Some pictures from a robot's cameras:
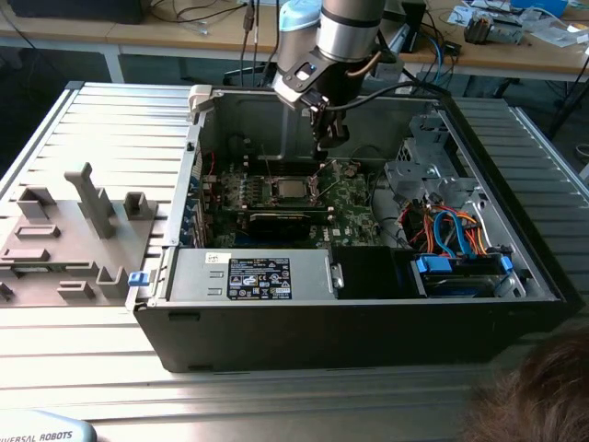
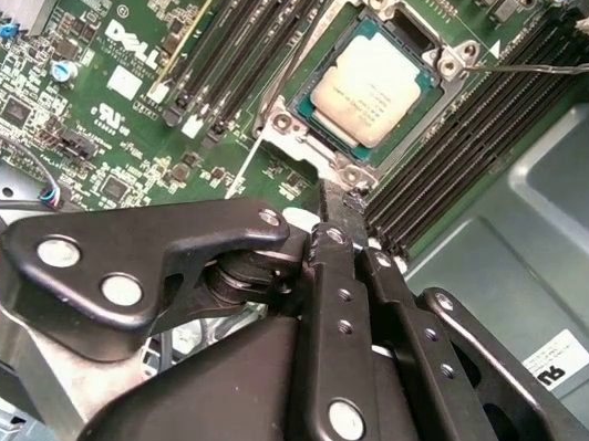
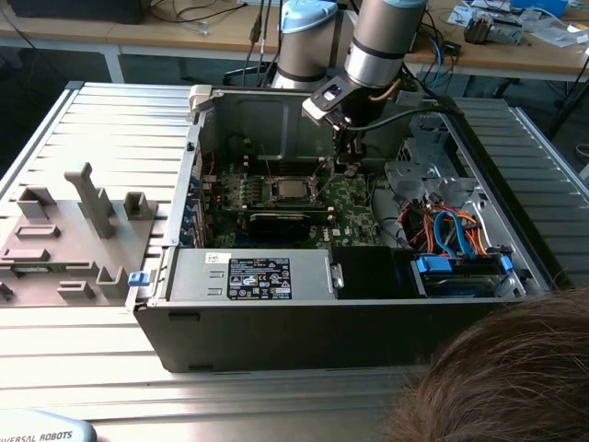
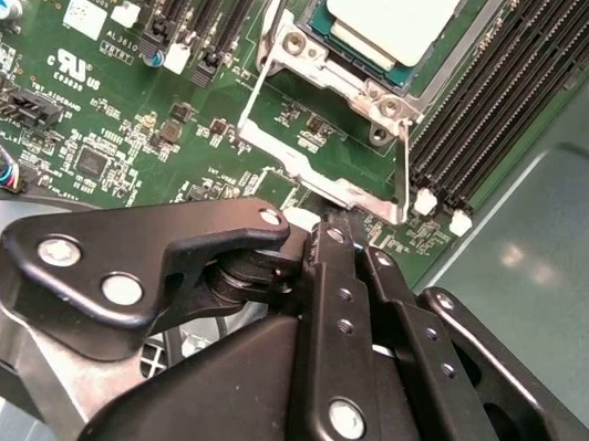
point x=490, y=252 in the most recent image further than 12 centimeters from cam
yes
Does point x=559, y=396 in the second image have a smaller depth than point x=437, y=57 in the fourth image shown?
yes
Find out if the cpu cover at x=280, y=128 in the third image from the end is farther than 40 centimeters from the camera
no
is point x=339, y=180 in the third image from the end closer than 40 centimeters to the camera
yes
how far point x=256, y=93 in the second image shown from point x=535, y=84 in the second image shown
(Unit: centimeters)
14.1
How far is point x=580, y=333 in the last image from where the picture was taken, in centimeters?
13.7
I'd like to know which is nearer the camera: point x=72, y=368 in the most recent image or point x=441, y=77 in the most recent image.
point x=72, y=368 in the most recent image
